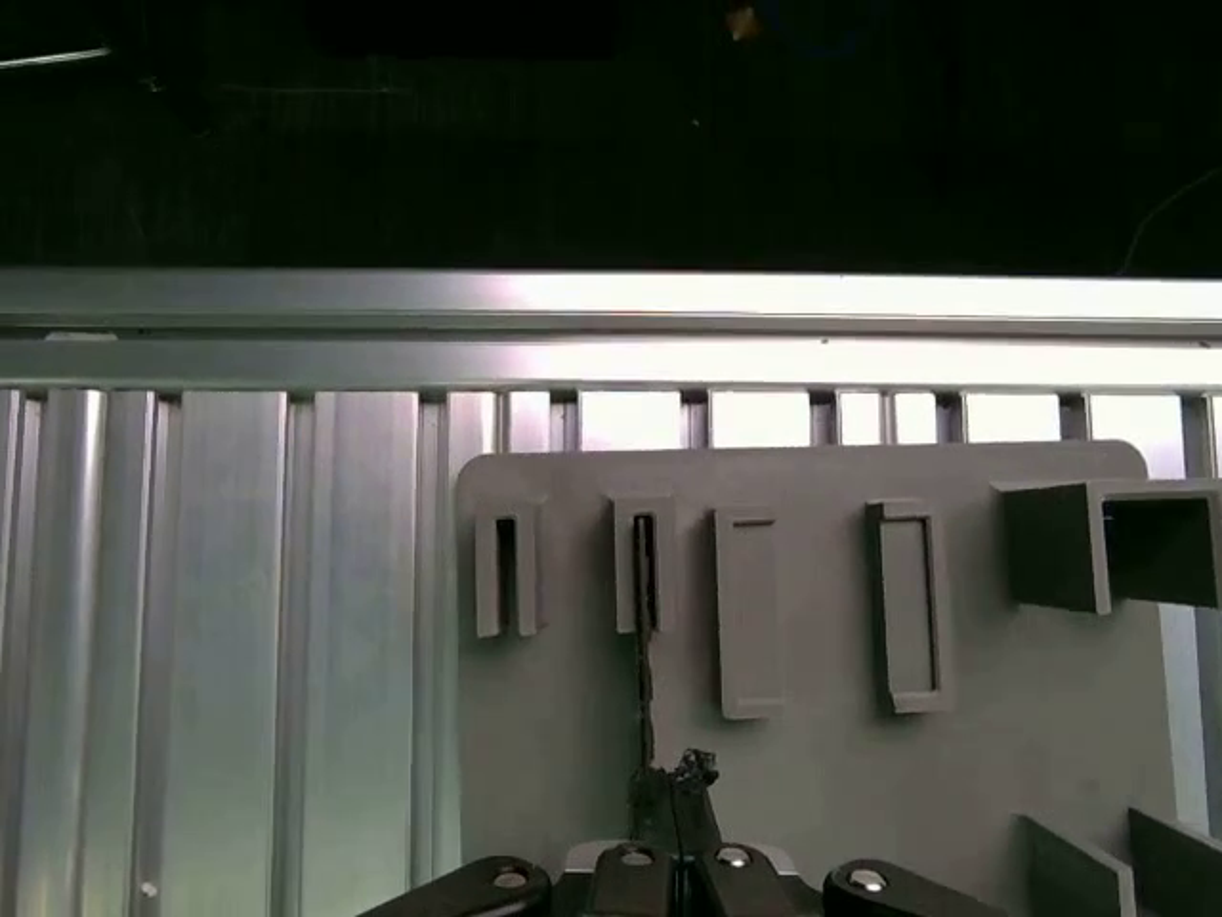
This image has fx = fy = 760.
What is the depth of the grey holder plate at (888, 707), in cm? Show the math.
True span ≈ 20.7 cm
Edge pixels: (460, 683), (1163, 677)
Span in the image = √((1163 − 460)² + (683 − 677)²) = 703 px
Depth = focal length × true span ÷ span in the image = 760 × 20.7 ÷ 703 = 22.4 cm
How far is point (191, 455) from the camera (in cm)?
22.2
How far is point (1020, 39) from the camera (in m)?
1.08
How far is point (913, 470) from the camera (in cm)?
22.4
